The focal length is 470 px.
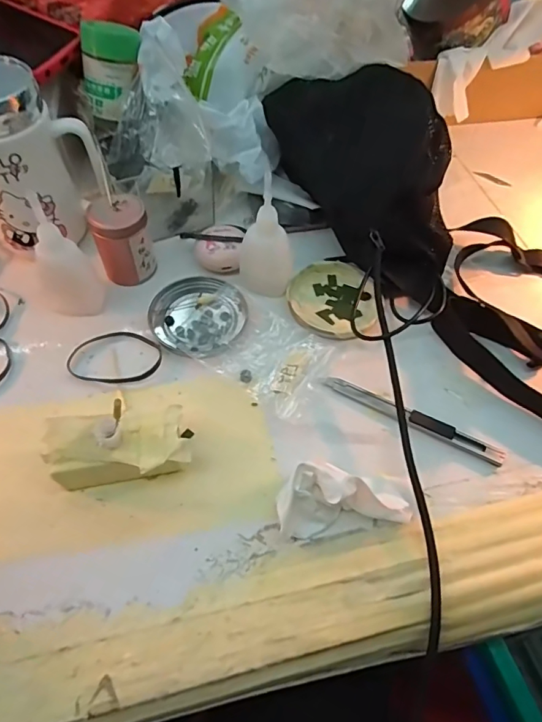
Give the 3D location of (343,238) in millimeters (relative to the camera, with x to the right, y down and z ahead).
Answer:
(62, -106, 405)

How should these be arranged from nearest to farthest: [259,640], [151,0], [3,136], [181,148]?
1. [259,640]
2. [3,136]
3. [181,148]
4. [151,0]

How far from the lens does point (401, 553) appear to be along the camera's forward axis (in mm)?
288

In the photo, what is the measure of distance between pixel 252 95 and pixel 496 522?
43.2 cm

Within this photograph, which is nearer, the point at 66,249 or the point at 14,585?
the point at 14,585

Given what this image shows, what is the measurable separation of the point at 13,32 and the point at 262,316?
43.4 centimetres

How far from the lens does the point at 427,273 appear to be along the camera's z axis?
397 millimetres

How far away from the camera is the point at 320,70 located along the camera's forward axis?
0.43 m

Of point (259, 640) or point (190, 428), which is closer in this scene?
point (259, 640)

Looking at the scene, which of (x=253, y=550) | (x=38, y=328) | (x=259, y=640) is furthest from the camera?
(x=38, y=328)

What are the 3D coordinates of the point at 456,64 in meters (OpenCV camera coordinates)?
(0.197, -0.316, 0.498)

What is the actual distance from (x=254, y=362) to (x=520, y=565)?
0.22m

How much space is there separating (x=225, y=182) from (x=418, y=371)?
0.895 feet

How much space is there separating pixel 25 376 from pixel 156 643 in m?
0.21

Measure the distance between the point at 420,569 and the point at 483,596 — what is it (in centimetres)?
3.8

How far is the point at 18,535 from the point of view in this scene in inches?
11.44

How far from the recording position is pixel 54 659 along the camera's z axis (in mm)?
257

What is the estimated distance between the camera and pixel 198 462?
32.2cm

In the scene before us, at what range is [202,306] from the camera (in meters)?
0.39

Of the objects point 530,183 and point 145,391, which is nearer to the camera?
point 145,391

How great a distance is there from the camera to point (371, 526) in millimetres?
302

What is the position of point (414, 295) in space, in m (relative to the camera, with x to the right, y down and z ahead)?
(0.121, -0.055, 0.395)

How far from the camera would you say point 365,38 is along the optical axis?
17.68 inches
